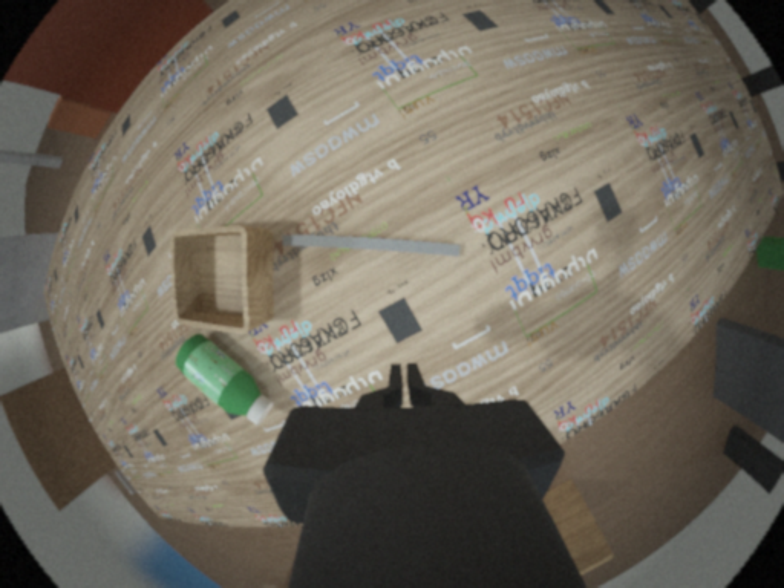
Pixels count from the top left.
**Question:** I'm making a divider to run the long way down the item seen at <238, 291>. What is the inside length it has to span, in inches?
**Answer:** 3.5

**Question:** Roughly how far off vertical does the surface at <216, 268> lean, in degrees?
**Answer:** 90

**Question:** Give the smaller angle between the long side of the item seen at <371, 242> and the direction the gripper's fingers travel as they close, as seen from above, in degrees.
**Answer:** 4

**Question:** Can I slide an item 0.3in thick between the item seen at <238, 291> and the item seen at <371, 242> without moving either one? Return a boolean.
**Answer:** True

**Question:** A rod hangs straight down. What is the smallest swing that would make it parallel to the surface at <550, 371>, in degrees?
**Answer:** 90

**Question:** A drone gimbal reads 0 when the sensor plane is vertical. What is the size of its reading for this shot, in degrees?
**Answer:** 80

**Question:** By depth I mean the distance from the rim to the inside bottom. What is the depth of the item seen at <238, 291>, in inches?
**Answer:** 1.6

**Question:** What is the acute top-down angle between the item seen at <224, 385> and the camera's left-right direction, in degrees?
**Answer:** 32

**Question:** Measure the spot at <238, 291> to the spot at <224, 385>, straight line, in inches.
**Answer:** 3.7

